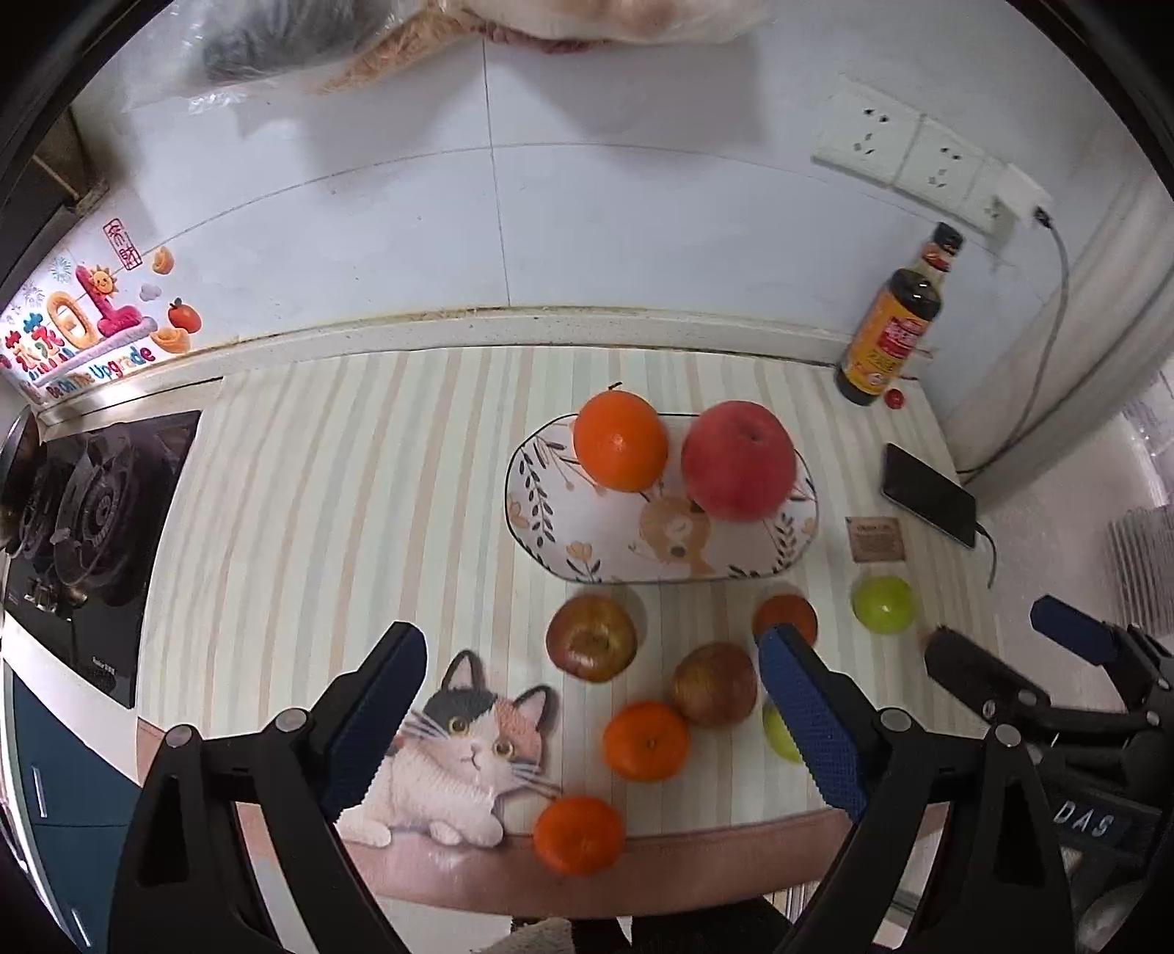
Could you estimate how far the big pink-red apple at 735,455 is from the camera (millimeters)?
About 325 millimeters.
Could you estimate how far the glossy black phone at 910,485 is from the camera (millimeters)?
About 410 millimeters.
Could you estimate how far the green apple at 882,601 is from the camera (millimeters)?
About 323 millimeters.
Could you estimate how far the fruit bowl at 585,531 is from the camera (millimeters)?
About 373 millimeters.
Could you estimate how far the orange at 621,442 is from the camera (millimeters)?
About 335 millimeters.
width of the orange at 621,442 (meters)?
About 0.077 meters.
